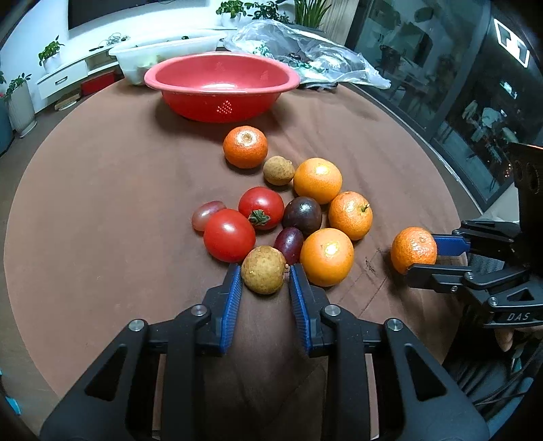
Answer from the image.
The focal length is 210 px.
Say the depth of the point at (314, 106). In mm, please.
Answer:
329 mm.
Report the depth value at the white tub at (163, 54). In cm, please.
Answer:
24.4 cm.
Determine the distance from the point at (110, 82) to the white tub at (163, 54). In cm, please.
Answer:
202.5 cm.
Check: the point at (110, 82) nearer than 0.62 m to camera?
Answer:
No.
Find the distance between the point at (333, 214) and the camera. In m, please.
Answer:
0.168 m.
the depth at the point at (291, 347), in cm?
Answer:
12.1 cm.
